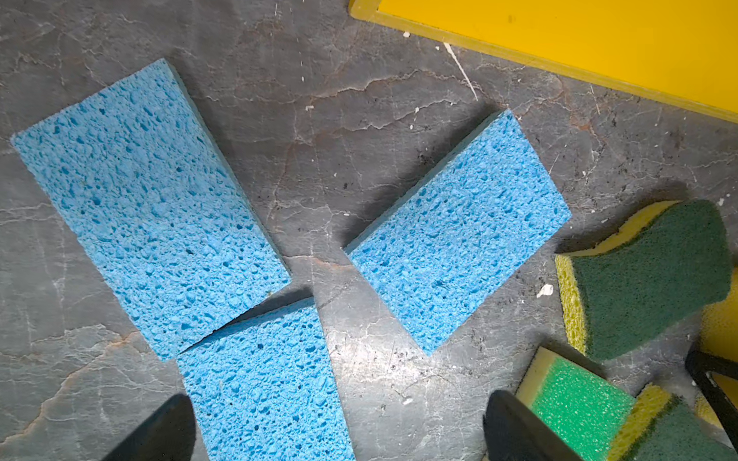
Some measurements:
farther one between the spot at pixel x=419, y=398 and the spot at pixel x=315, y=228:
the spot at pixel x=419, y=398
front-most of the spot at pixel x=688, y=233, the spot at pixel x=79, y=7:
the spot at pixel x=79, y=7
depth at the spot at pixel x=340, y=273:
8 in
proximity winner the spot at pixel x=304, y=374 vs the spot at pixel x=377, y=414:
the spot at pixel x=304, y=374
